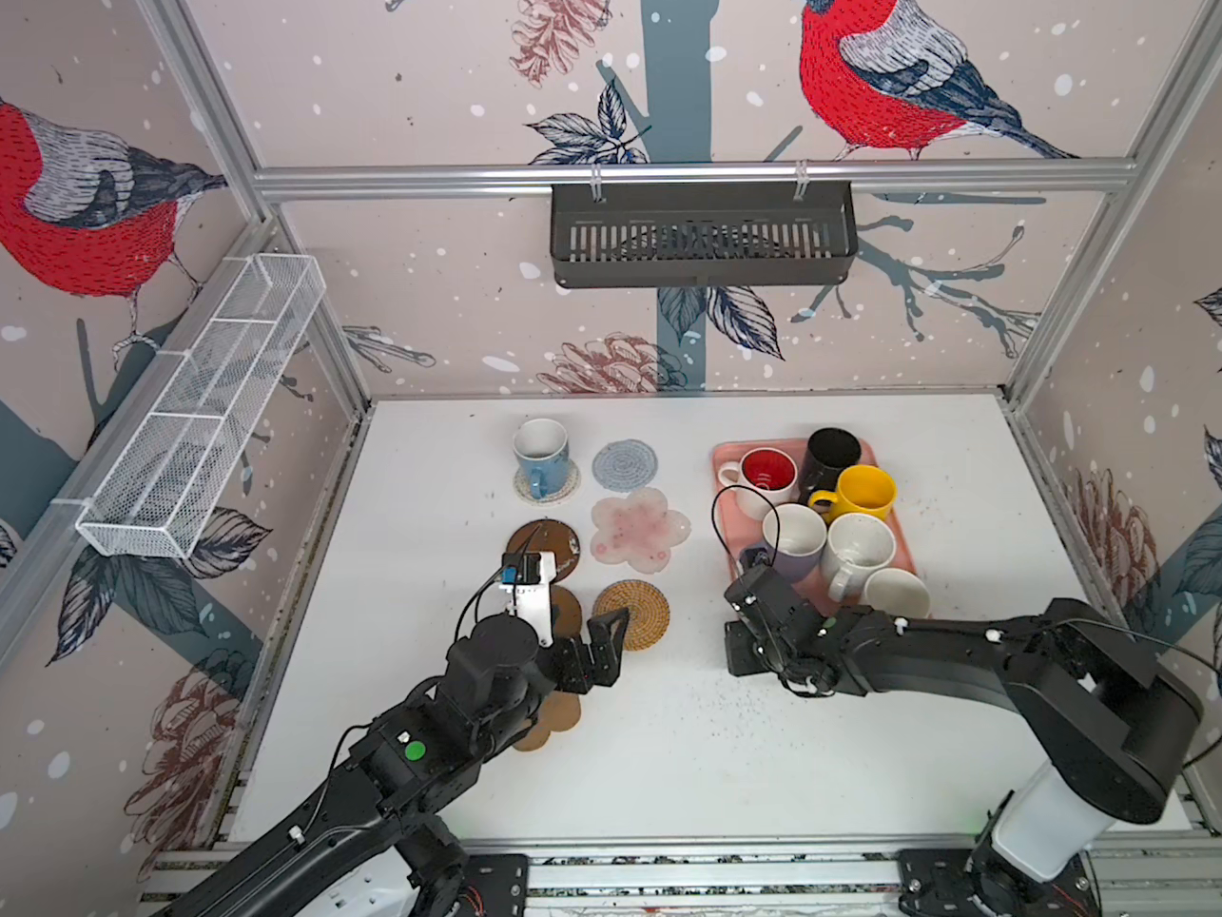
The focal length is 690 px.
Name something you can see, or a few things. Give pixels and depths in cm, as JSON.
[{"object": "beige woven round coaster", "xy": [574, 478], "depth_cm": 111.8}, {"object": "pink flower resin coaster", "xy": [638, 529], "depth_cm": 105.2}, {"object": "blue woven round coaster", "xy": [626, 464], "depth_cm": 112.6}, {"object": "yellow mug", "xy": [861, 488], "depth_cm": 101.9}, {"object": "aluminium front rail", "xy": [626, 893], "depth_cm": 75.8}, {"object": "black hanging wire basket", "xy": [604, 237], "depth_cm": 108.5}]
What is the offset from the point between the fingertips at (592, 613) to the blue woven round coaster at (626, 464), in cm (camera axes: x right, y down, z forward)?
2.3, -16.0, 35.7
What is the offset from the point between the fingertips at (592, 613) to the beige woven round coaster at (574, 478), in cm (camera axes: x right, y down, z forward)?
-5.9, -13.7, 34.9
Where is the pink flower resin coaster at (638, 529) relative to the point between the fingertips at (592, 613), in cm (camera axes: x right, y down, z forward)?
4.5, -6.2, 28.3
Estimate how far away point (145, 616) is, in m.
0.770
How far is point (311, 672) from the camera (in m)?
0.924
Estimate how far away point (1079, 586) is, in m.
0.997
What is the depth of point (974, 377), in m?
1.250
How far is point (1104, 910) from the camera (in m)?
0.730
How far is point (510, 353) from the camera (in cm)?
121.3
